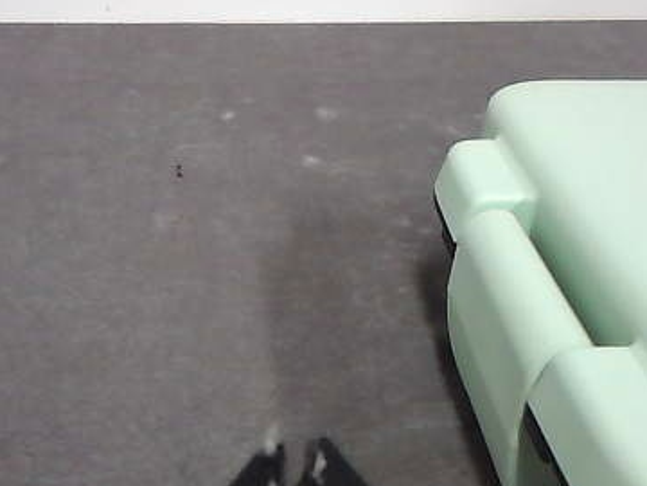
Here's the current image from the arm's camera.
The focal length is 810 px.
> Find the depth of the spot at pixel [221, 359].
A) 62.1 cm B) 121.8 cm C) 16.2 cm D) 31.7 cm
D
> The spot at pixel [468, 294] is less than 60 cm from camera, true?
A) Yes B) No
A
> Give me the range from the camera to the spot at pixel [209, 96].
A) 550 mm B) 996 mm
A
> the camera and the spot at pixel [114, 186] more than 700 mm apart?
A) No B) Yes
A
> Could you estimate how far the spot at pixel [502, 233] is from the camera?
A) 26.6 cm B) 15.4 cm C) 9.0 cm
A
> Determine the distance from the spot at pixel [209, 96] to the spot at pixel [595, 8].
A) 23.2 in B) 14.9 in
B
